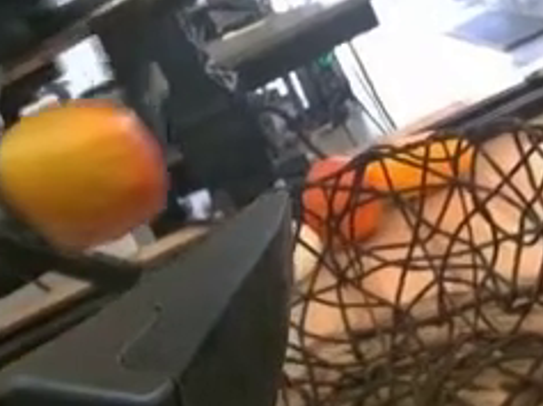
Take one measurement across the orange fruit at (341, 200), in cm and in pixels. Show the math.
Physical span ≈ 4.3 cm
Opposite edges: (311, 227), (361, 183)
Span in the image = √((361 − 311)² + (227 − 183)²) = 67 px
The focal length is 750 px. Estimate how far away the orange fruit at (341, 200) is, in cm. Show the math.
Distance from the camera = focal length × physical span ÷ span in the image = 750 × 4.3 ÷ 67 = 48.1 cm
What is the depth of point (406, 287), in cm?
45.6
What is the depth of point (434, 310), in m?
0.44
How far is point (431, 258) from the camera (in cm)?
44.6
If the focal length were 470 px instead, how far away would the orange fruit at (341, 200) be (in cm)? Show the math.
Distance from the camera = focal length × physical span ÷ span in the image = 470 × 4.3 ÷ 67 = 30.2 cm
